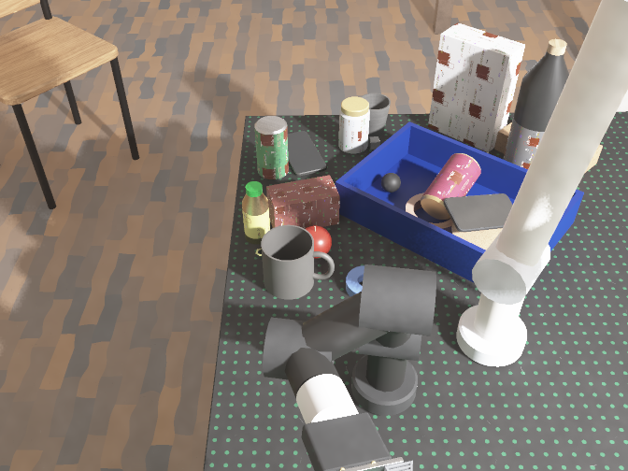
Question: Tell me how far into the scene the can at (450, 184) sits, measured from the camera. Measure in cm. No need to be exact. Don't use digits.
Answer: one hundred twenty-six centimetres

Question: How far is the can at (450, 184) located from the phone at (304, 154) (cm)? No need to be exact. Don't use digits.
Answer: thirty-five centimetres

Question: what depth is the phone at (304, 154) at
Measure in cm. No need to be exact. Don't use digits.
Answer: one hundred forty-six centimetres

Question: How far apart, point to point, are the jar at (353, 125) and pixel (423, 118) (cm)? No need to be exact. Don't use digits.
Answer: twenty-four centimetres

